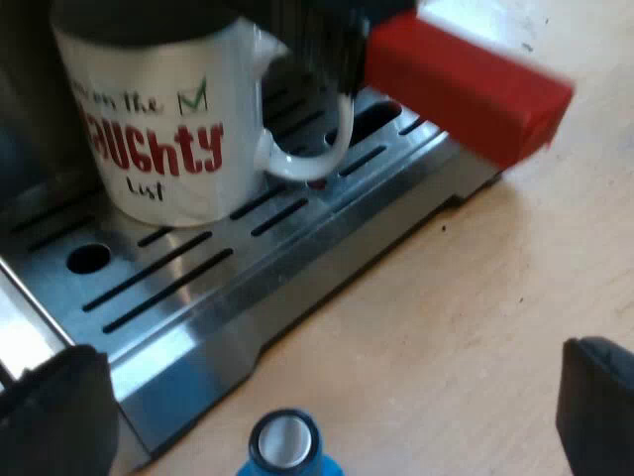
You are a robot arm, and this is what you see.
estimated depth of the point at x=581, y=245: 36.4 cm.
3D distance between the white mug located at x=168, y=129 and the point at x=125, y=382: 10.1 cm.
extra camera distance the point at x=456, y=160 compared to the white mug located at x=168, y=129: 10.0 cm.
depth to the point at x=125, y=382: 23.4 cm.
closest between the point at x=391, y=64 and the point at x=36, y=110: The point at x=391, y=64.
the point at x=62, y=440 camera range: 9.6 cm.
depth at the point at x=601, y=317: 32.8 cm.
